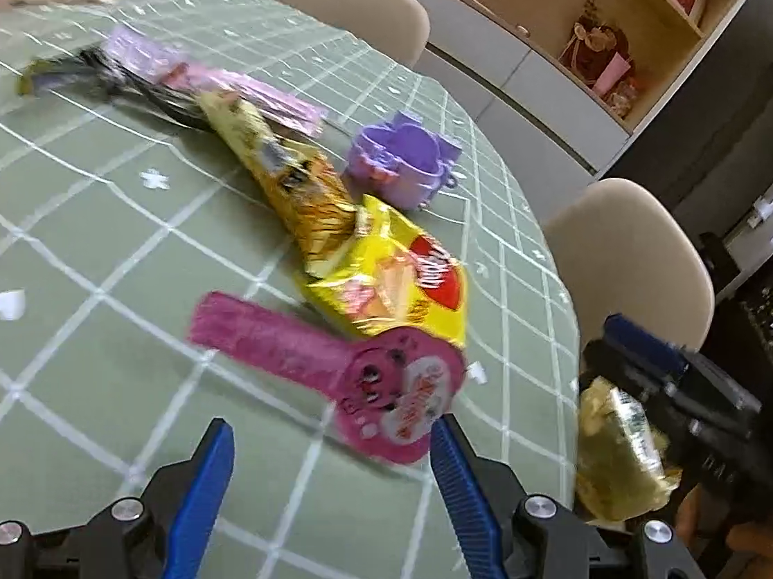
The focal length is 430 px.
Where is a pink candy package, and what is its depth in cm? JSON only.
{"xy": [389, 384], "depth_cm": 14.8}
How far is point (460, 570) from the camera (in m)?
0.143
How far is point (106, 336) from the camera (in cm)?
13.7
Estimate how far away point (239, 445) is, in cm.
13.8
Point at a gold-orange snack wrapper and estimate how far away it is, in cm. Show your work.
Pixel: (397, 278)
Opposite edges: (345, 254), (464, 334)
Apparent size = √((464 - 345)² + (334 - 254)²) = 143 px
True size ≈ 6.9 cm
Depth = focal length · true size / apparent size = 430 · 6.9 / 143 = 20.7 cm
